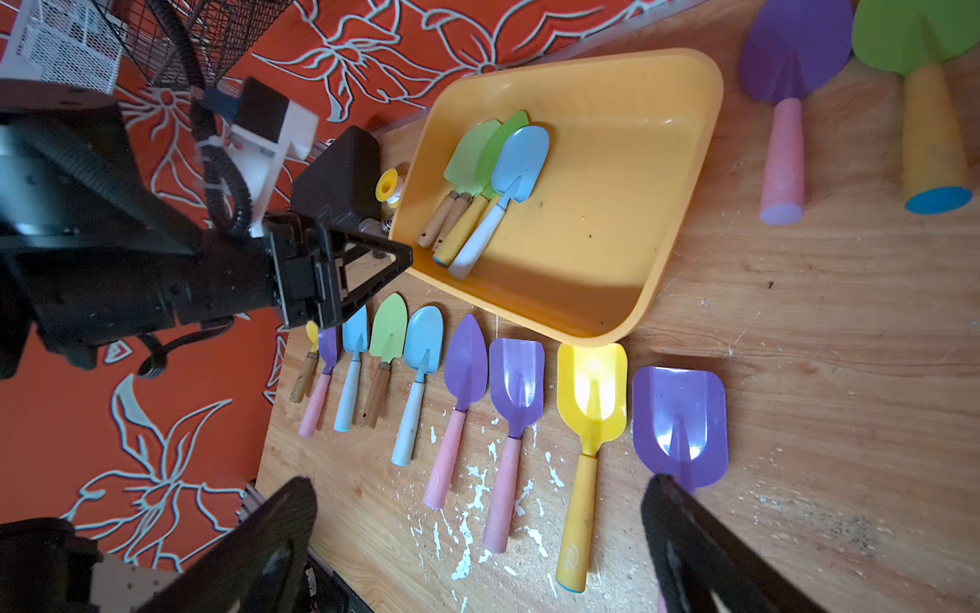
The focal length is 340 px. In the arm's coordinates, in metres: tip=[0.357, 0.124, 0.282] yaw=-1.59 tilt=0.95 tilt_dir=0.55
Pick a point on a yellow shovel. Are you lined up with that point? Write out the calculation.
Yellow shovel: at (590, 369)
Going straight down, the gripper lands at: (666, 439)
Error right in the image ≈ -0.057 m
Error up in the image ≈ 0.058 m
Image right, in the arm's axes = (cos(yaw), sin(yaw)) = (cos(-1.59), sin(-1.59)) = (-0.019, -1.000)
Image up, in the arm's axes = (-sin(yaw), cos(yaw)) = (1.000, -0.019)
Move = error right × image right + error up × image up = -0.057 × (-0.019, -1.000) + 0.058 × (1.000, -0.019) = (0.059, 0.056) m
New position = tip + move = (0.357, 0.124) + (0.059, 0.056) = (0.416, 0.180) m
Distance to move = √(0.059² + 0.056²) = 0.081 m
Lined up (within 0.02 m)? 0.081 ≥ 0.02, so no
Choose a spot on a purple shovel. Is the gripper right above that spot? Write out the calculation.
Purple shovel: at (515, 356)
Going straight down, the gripper lands at: (666, 439)
Error right in the image ≈ -0.141 m
Error up in the image ≈ 0.075 m
Image right, in the arm's axes = (cos(yaw), sin(yaw)) = (cos(-1.59), sin(-1.59)) = (-0.019, -1.000)
Image up, in the arm's axes = (-sin(yaw), cos(yaw)) = (1.000, -0.019)
Move = error right × image right + error up × image up = -0.141 × (-0.019, -1.000) + 0.075 × (1.000, -0.019) = (0.078, 0.140) m
New position = tip + move = (0.357, 0.124) + (0.078, 0.140) = (0.435, 0.264) m
Distance to move = √(0.078² + 0.140²) = 0.160 m
Lined up (within 0.02 m)? 0.160 ≥ 0.02, so no
